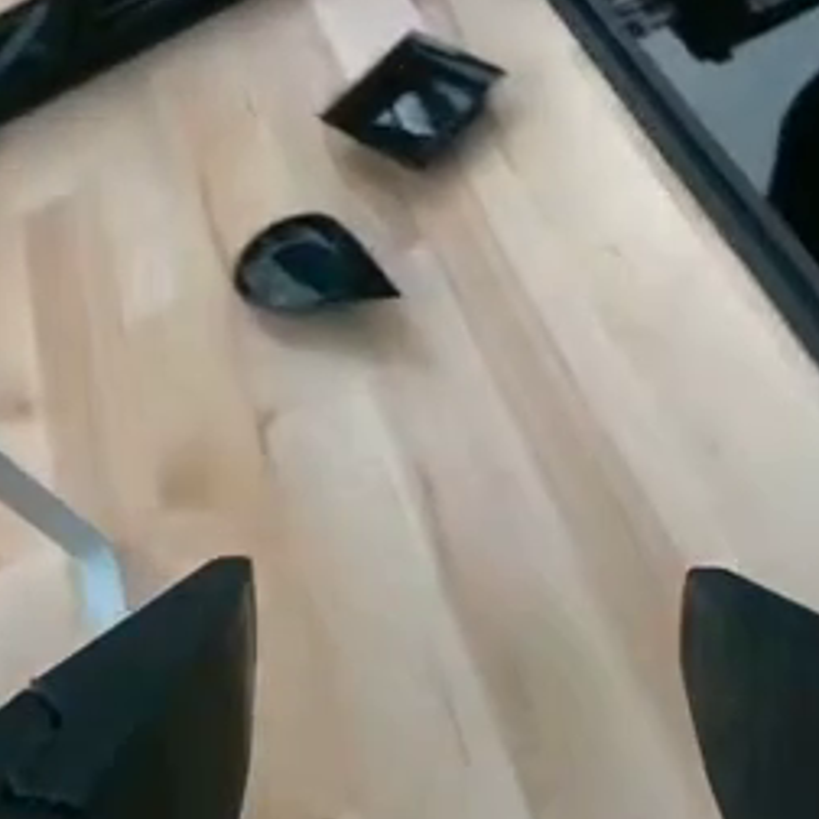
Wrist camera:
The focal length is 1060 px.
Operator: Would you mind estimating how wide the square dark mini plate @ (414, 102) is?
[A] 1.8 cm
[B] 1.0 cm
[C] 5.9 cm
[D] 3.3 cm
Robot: C
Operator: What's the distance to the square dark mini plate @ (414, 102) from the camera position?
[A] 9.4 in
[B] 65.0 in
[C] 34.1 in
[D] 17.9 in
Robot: D
